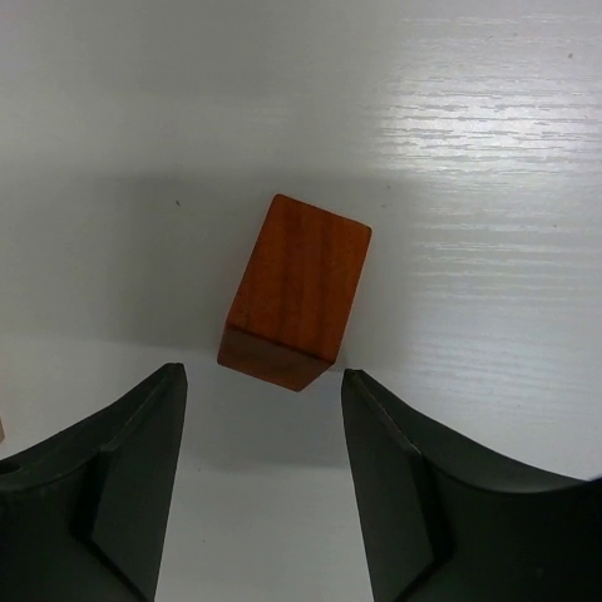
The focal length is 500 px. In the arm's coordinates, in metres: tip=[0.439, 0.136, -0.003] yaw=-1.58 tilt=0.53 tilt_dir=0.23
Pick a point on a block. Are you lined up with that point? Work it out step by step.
Block: at (289, 314)
Going straight down, the gripper lands at: (260, 375)
Offset right in the image ≈ 0.010 m
Offset up in the image ≈ 0.026 m
Image right, in the arm's axes = (cos(yaw), sin(yaw)) = (cos(-1.58), sin(-1.58)) = (-0.009, -1.000)
Image up, in the arm's axes = (-sin(yaw), cos(yaw)) = (1.000, -0.009)
Move = offset right · image right + offset up · image up = 0.010 · (-0.009, -1.000) + 0.026 · (1.000, -0.009) = (0.026, -0.010) m
Goal = tip + move = (0.439, 0.136) + (0.026, -0.010) = (0.465, 0.126) m
Distance to move = √(0.026² + (-0.010)²) = 0.028 m
Lined up (within 0.02 m)? 0.028 ≥ 0.02, so no
